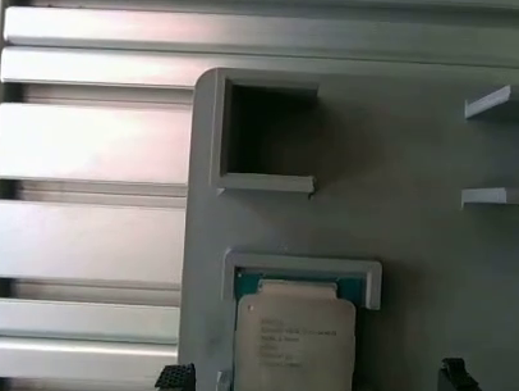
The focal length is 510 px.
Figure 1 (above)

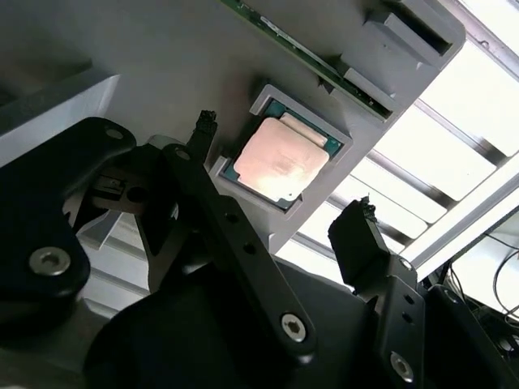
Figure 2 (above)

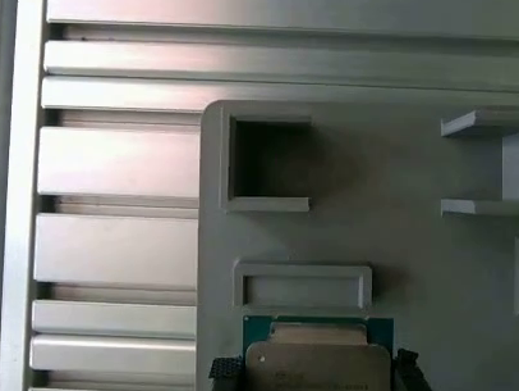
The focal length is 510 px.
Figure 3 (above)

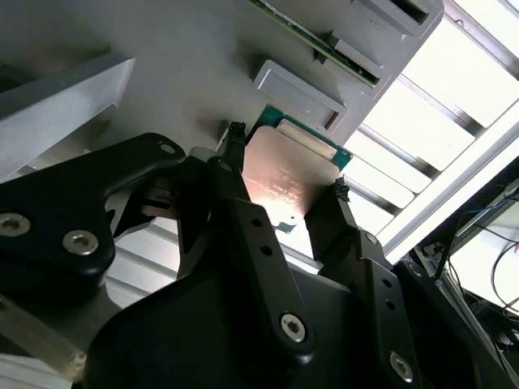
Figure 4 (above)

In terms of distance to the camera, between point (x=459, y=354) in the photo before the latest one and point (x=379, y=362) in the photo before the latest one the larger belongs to point (x=459, y=354) in the photo before the latest one.
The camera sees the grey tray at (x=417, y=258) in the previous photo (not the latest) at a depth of 222 mm.
